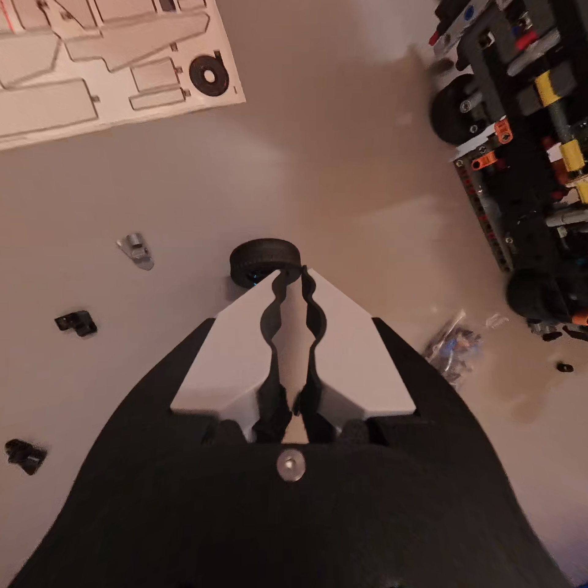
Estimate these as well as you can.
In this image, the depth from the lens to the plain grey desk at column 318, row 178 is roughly 0.177m.
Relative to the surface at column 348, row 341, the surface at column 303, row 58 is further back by 0.086m.
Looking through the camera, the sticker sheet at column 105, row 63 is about 0.146m away.
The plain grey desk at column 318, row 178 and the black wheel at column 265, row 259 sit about 0.085m from each other.
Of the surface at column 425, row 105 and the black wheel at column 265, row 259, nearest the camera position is the black wheel at column 265, row 259.
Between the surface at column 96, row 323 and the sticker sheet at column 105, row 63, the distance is 0.156m.
